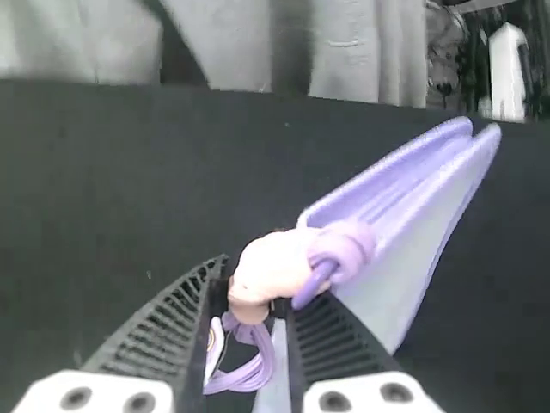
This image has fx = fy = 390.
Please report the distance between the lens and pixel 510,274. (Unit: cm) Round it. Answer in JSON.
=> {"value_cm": 32}
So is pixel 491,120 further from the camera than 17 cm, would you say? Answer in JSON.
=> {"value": true}
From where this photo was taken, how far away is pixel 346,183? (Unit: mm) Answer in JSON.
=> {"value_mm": 367}
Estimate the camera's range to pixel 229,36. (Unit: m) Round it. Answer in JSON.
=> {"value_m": 0.57}
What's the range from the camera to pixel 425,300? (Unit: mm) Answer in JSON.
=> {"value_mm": 319}
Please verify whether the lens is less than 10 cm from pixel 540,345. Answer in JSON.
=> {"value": false}
